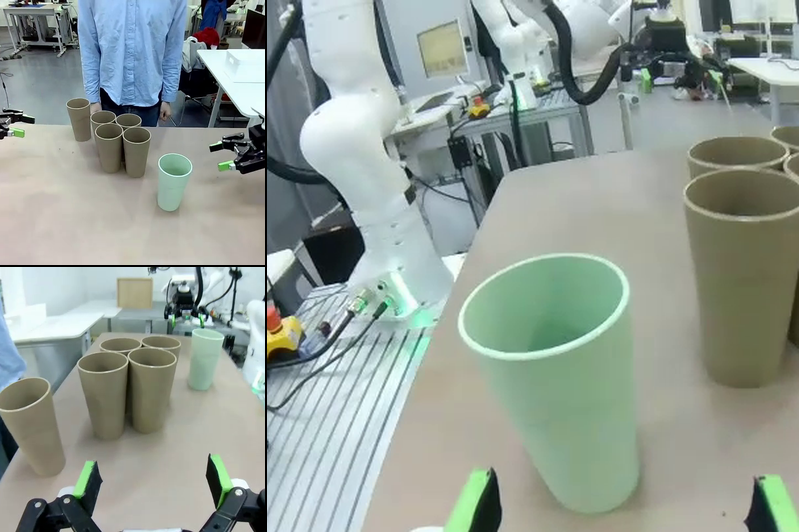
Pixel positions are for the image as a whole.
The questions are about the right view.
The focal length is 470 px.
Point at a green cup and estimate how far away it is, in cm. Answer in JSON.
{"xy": [558, 375], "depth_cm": 21.3}
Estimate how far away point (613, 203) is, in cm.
69.9
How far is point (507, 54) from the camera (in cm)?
194.8
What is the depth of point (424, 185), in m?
2.462
